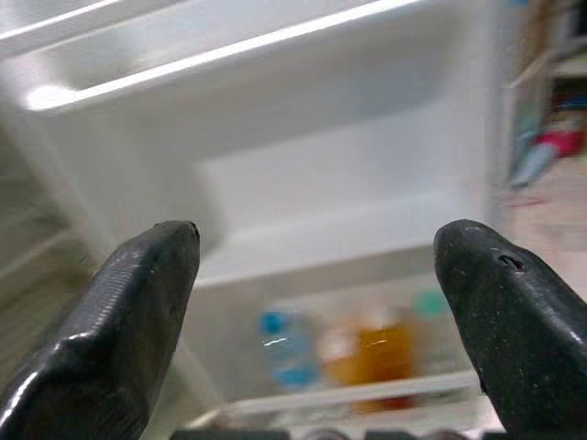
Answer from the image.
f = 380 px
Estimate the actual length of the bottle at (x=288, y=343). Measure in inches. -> 4.6 inches
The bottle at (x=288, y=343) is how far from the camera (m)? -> 0.505 metres
